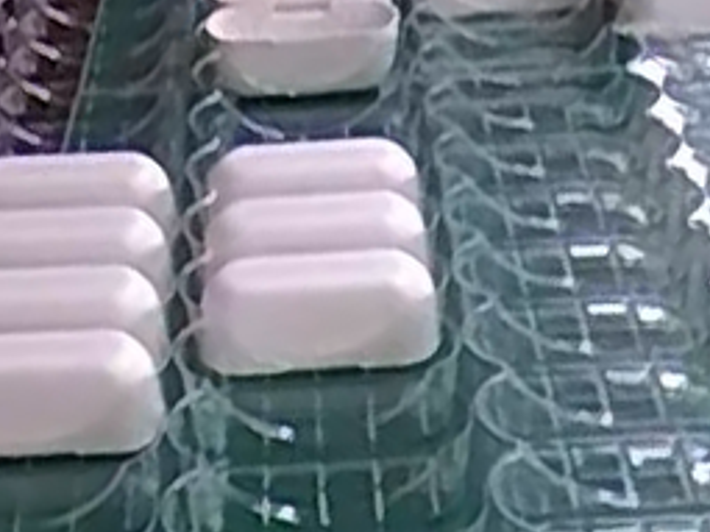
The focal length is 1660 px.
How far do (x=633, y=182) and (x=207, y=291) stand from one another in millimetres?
154

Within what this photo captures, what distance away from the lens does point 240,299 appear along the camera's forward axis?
451 mm

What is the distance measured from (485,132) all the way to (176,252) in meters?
0.128

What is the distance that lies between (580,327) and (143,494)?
0.131 m

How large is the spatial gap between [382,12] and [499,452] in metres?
0.216

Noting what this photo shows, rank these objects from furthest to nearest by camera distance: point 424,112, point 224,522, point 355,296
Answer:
point 424,112, point 355,296, point 224,522

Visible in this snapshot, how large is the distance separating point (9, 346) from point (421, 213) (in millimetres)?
127

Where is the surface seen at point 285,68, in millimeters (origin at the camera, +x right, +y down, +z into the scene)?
(-24, -68, 567)

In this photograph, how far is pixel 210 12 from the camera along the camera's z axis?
596 mm

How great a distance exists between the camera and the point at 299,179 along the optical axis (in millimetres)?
487

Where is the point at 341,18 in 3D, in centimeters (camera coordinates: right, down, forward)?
(-0.5, -8.7, 58.4)

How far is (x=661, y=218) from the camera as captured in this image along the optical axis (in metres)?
0.510

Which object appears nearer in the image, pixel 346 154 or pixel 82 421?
pixel 82 421

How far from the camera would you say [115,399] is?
16.55 inches

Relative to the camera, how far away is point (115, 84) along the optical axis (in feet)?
1.926

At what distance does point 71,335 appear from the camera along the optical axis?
0.429 meters

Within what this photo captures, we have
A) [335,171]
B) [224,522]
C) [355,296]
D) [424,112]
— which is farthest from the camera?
[424,112]

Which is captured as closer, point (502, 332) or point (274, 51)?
point (502, 332)

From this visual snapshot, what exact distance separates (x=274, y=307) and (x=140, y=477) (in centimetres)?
6.4

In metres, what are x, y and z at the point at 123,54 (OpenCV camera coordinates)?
(-0.089, -0.082, 0.638)

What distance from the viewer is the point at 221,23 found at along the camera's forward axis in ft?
1.905

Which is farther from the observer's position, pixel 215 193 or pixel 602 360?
pixel 215 193

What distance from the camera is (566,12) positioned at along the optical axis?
2.059 ft
